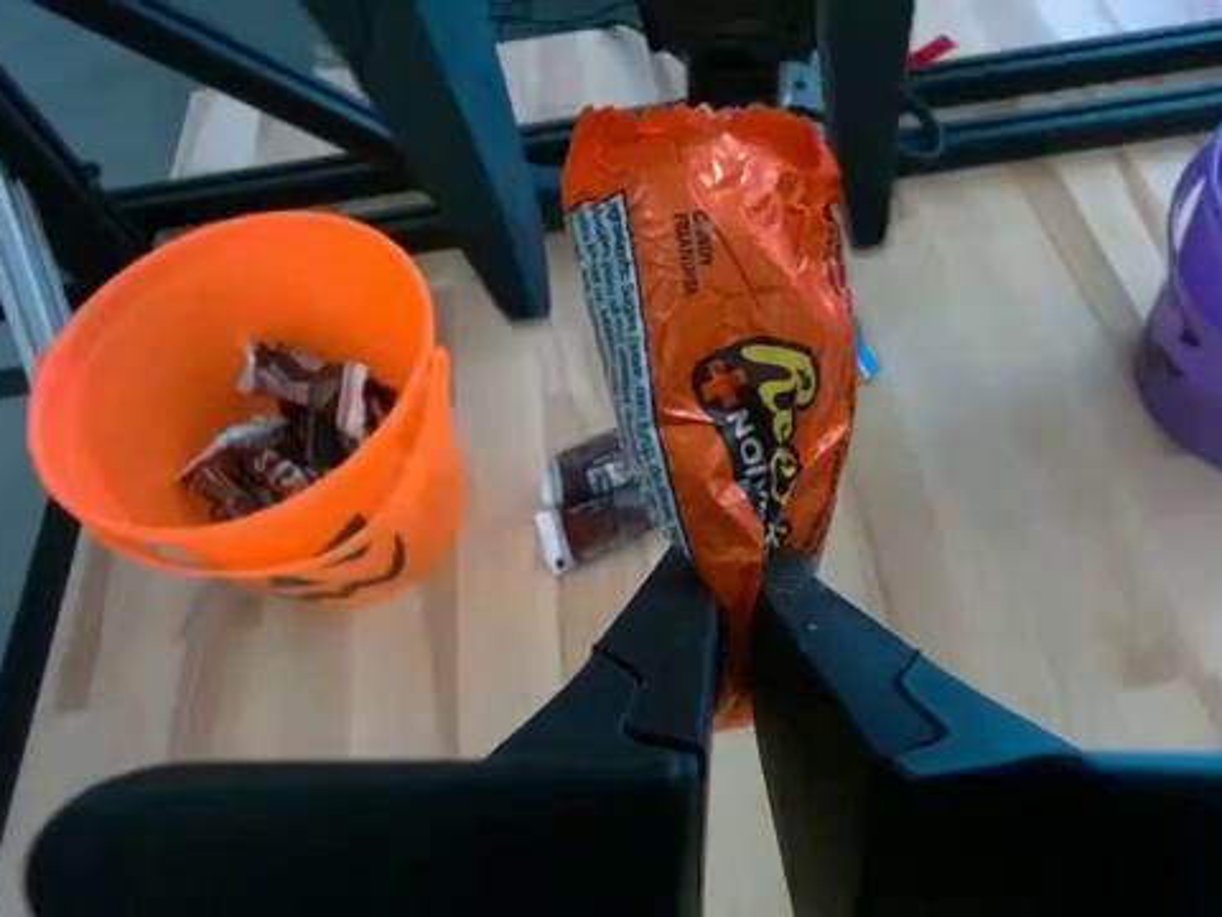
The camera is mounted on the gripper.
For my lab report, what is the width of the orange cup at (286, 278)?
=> 0.143 meters
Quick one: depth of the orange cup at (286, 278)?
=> 0.351 meters
